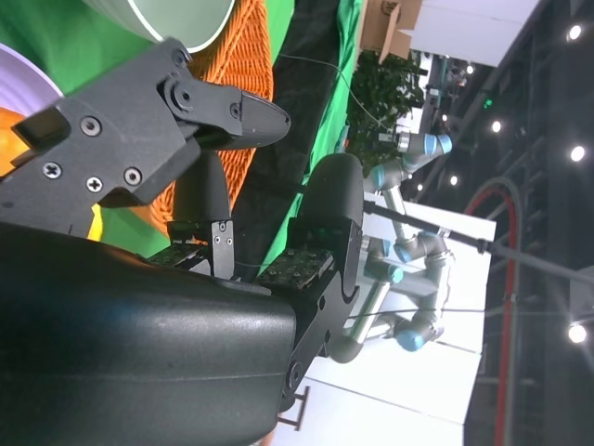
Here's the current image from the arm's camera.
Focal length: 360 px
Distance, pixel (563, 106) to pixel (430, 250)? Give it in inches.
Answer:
118.3 inches
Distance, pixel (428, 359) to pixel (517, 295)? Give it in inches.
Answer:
99.1 inches
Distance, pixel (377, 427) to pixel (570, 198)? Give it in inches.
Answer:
112.4 inches
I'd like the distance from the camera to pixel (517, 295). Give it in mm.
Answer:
3725 millimeters
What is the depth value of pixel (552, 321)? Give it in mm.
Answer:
3197 millimeters
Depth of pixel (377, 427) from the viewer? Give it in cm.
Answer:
173.7 centimeters
